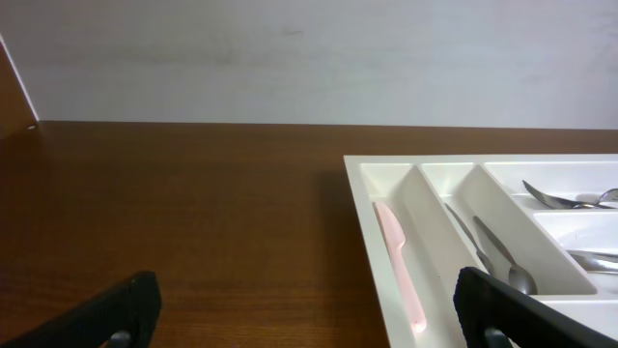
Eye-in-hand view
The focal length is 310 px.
the metal fork at column 554, row 202 side relative to gripper (left/right): right
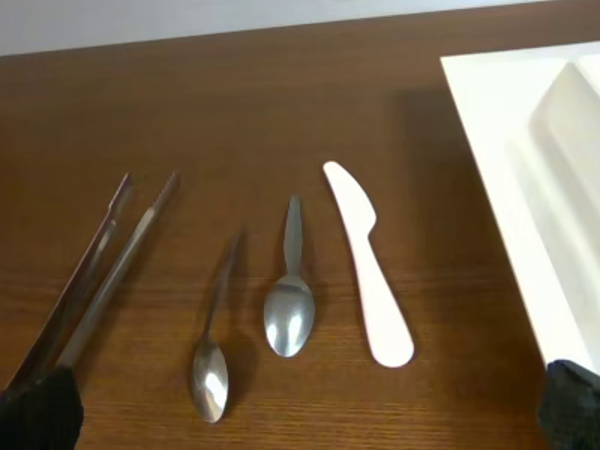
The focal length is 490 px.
the spoon at column 290, row 305 side relative to gripper (left/right): left
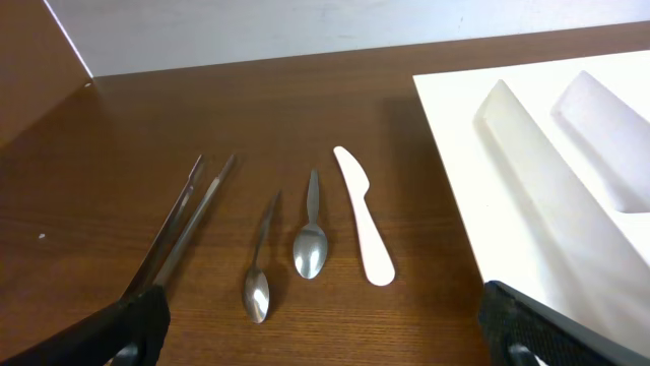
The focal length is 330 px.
the spoon at column 310, row 244 side relative to gripper (left/right): left
